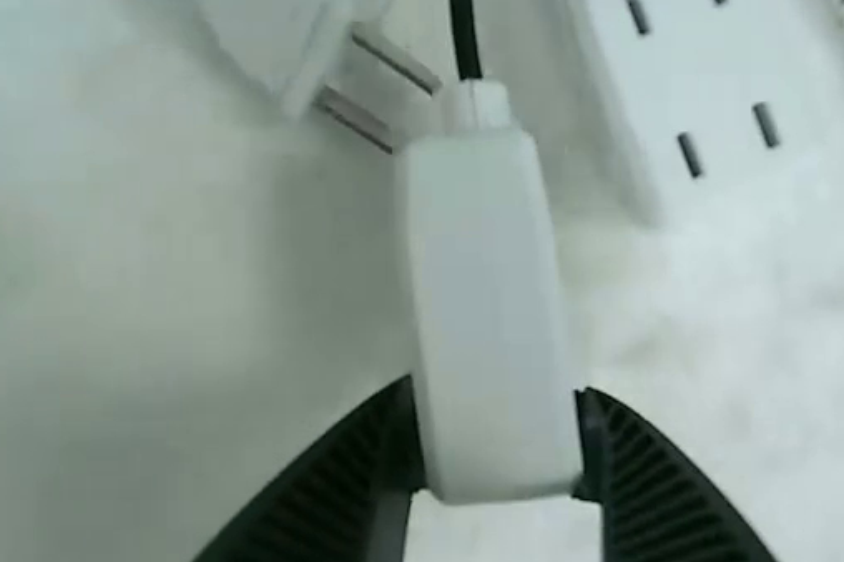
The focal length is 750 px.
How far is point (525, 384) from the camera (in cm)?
10.8
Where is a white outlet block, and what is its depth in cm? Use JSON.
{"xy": [479, 315], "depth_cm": 10.7}
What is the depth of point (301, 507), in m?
0.099
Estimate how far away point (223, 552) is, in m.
0.091
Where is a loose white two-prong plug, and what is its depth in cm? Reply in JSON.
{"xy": [288, 24], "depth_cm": 13.6}
